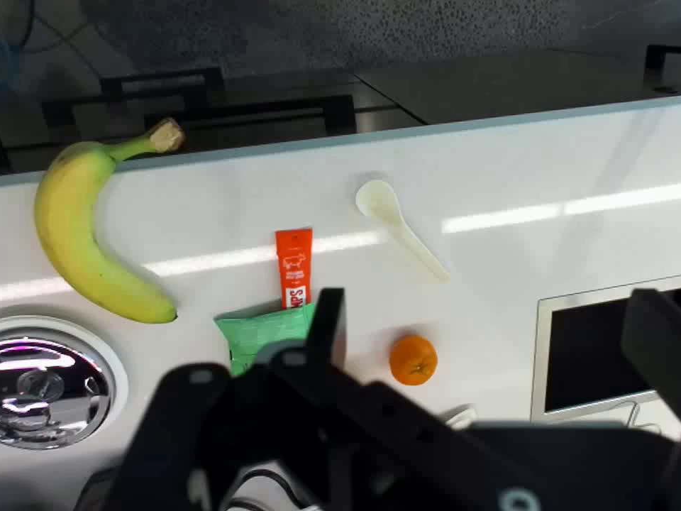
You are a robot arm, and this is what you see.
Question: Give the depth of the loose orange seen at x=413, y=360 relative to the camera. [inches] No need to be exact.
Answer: 22 inches

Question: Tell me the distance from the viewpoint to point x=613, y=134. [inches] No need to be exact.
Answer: 20 inches

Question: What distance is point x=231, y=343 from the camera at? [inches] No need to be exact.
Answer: 21 inches

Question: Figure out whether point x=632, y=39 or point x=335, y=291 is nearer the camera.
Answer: point x=335, y=291

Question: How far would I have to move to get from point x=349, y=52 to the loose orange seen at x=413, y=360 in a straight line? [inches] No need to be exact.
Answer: 36 inches

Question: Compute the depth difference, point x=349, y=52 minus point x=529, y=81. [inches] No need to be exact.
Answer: 9 inches

